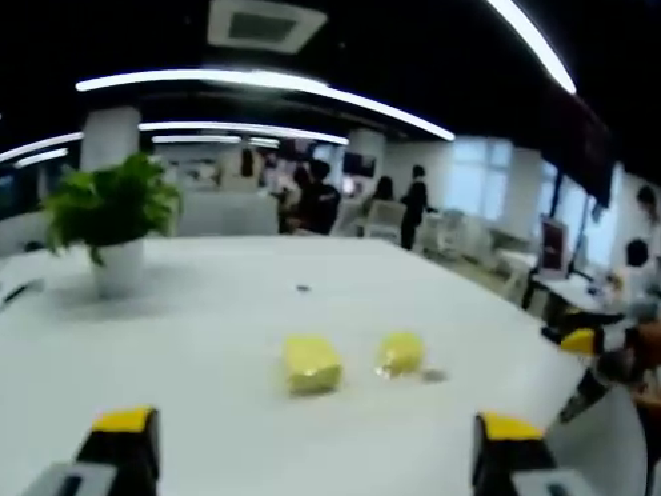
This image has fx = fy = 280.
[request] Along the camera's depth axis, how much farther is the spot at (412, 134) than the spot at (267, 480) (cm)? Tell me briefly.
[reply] Looks like 523.8 cm.
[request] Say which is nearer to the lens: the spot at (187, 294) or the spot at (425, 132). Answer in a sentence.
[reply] The closer one is the spot at (187, 294).
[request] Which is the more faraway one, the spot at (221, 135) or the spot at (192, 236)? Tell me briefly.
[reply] The spot at (221, 135), I'd say.
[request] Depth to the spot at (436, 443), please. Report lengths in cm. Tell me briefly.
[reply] 26.3 cm, roughly.
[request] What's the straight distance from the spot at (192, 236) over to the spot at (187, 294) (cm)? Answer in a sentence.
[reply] It comes to 67.9 cm.
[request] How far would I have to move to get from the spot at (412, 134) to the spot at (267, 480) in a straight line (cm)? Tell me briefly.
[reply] Close to 615.2 cm.
